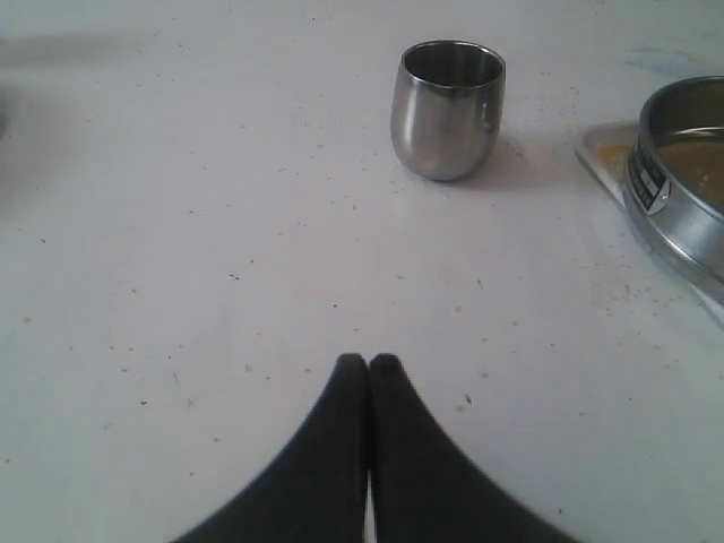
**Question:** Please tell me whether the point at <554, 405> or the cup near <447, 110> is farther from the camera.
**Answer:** the cup near <447, 110>

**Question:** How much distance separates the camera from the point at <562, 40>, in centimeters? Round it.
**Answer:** 57cm

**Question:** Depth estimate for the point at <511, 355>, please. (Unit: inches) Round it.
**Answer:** 12in

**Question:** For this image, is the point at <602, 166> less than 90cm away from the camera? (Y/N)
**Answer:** Y

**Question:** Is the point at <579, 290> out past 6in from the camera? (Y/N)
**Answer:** Y

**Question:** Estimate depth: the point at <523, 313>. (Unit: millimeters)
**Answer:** 315mm

